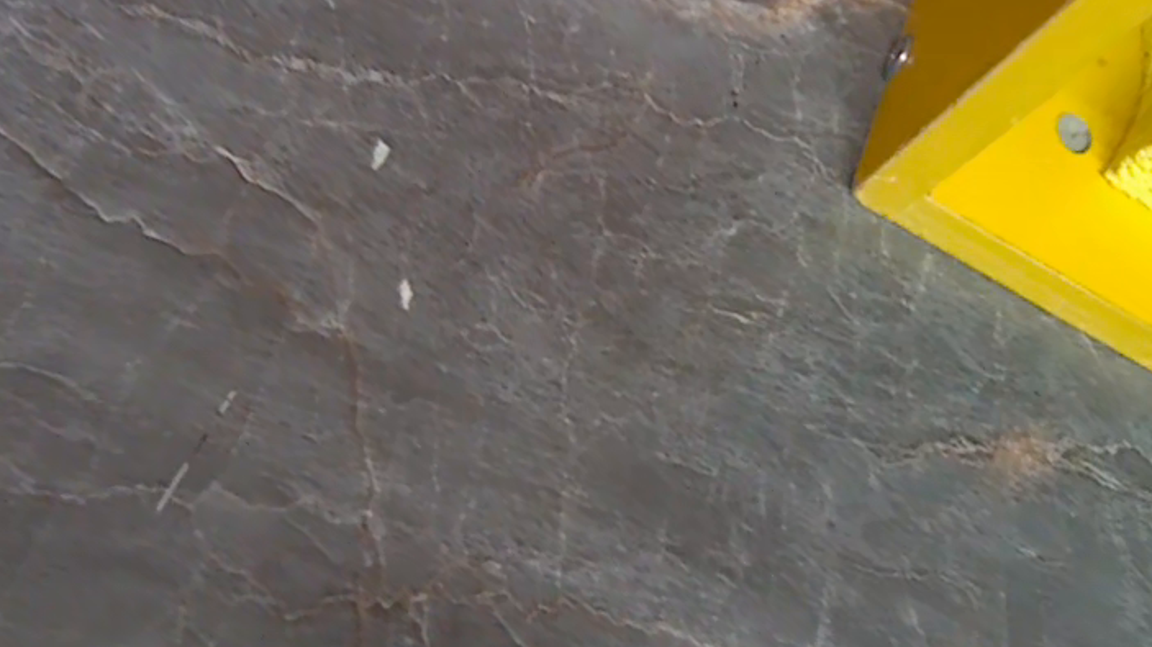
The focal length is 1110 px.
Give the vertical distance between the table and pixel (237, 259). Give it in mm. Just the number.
0
